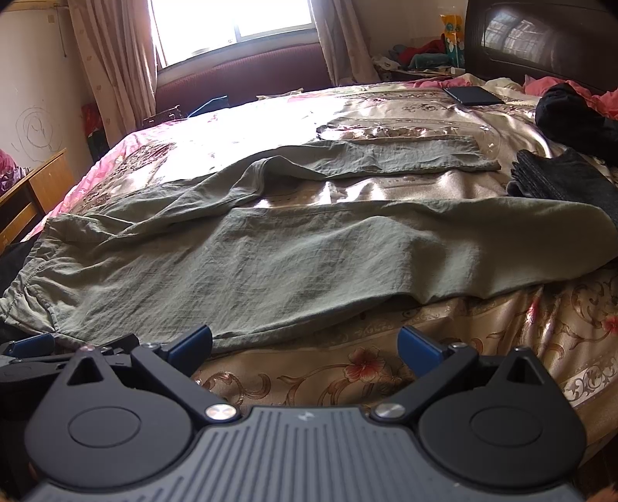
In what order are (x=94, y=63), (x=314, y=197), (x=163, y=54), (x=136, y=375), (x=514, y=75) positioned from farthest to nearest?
(x=163, y=54), (x=94, y=63), (x=514, y=75), (x=314, y=197), (x=136, y=375)

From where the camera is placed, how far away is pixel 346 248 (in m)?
0.267

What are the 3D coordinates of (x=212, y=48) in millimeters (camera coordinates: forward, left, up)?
(1945, 816, 1871)

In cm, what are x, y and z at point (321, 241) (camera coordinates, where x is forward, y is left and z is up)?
(28.0, -1.6, 1.8)

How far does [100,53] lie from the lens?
146.6cm

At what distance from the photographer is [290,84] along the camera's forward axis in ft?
6.365

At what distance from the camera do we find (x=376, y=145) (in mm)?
480

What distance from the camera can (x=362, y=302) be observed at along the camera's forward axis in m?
0.202

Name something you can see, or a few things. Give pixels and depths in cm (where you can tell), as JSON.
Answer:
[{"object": "floral satin cover", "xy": [367, 368], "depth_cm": 19.3}, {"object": "headboard", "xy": [540, 39]}]

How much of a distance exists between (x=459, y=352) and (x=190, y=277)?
10.64 inches

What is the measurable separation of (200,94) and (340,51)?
113.7 centimetres

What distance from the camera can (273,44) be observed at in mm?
1847

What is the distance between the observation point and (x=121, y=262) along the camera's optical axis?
324 millimetres

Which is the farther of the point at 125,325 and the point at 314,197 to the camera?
the point at 314,197

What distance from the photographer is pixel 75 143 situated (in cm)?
173.1

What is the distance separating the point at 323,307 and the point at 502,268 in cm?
17.1

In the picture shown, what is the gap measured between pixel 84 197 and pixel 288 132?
0.613m

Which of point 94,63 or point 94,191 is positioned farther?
point 94,63
